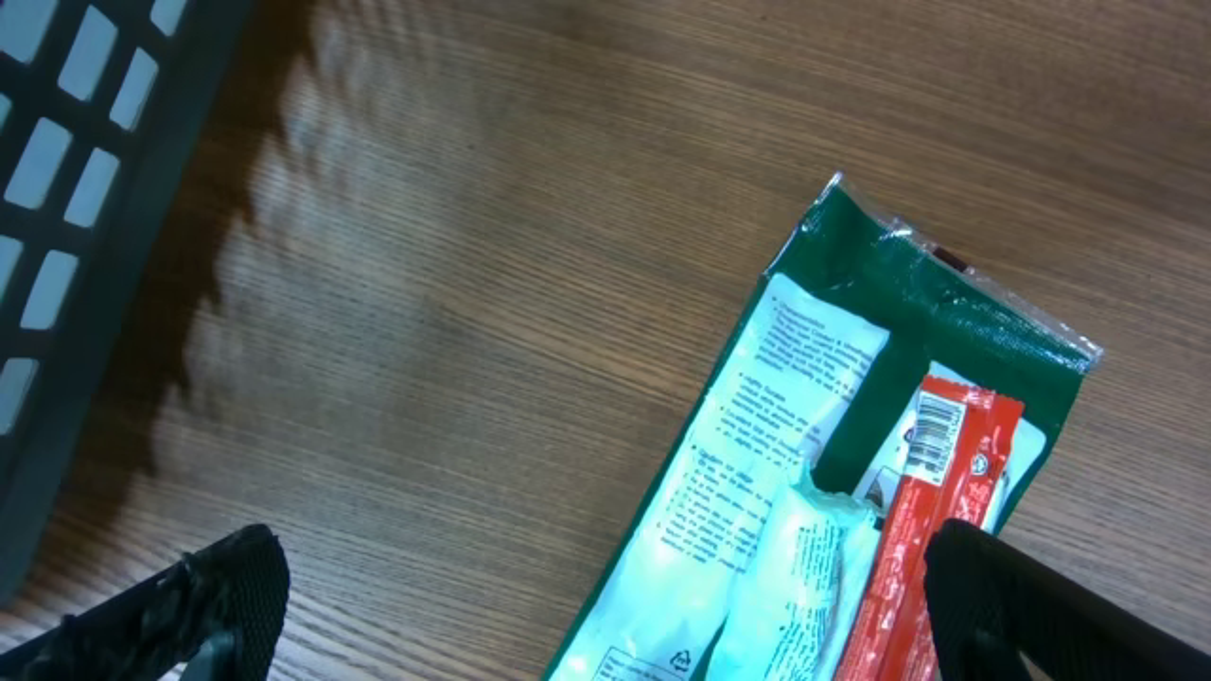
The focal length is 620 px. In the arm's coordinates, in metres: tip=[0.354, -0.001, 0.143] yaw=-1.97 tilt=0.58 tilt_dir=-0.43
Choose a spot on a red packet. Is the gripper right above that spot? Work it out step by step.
Red packet: at (969, 417)
Spot straight below the gripper: (595, 471)
Gap right in the picture: about 0.133 m
Gap up in the picture: about 0.024 m
Picture right, in the arm's axes = (cos(yaw), sin(yaw)) = (cos(-1.97), sin(-1.97)) = (-0.389, -0.921)
Picture up, in the arm's axes = (-sin(yaw), cos(yaw)) = (0.921, -0.389)
Move = gap right * picture right + gap up * picture up = 0.133 * (-0.389, -0.921) + 0.024 * (0.921, -0.389) = (-0.030, -0.132) m
New position = tip + move = (0.354, -0.001) + (-0.030, -0.132) = (0.324, -0.133) m
Length of the move = sqrt((-0.030)^2 + (-0.132)^2) = 0.135 m
Lined up (within 0.02 m)? 0.135 >= 0.02, so no
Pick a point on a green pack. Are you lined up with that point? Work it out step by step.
Green pack: at (873, 313)
Spot straight below the gripper: (595, 471)
Gap right in the picture: about 0.112 m
Gap up in the picture: about 0.066 m
Picture right, in the arm's axes = (cos(yaw), sin(yaw)) = (cos(-1.97), sin(-1.97)) = (-0.389, -0.921)
Picture up, in the arm's axes = (-sin(yaw), cos(yaw)) = (0.921, -0.389)
Move = gap right * picture right + gap up * picture up = 0.112 * (-0.389, -0.921) + 0.066 * (0.921, -0.389) = (0.017, -0.129) m
New position = tip + move = (0.354, -0.001) + (0.017, -0.129) = (0.371, -0.130) m
Length of the move = sqrt(0.017^2 + (-0.129)^2) = 0.130 m
Lined up (within 0.02 m)? 0.130 >= 0.02, so no
